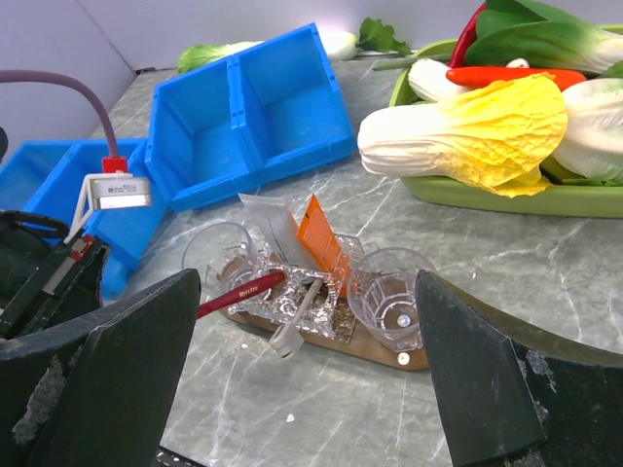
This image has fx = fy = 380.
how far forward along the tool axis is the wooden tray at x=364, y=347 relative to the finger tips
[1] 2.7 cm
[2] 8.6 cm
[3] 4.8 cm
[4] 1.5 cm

[2] 8.6 cm

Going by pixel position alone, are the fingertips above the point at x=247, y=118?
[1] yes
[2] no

[2] no

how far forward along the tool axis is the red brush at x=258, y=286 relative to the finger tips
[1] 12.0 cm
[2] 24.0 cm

[1] 12.0 cm

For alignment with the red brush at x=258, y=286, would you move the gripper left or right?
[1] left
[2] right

[1] left

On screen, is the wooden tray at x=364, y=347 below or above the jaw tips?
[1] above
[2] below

[2] below

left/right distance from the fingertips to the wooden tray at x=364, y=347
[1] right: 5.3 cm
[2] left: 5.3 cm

[1] right: 5.3 cm

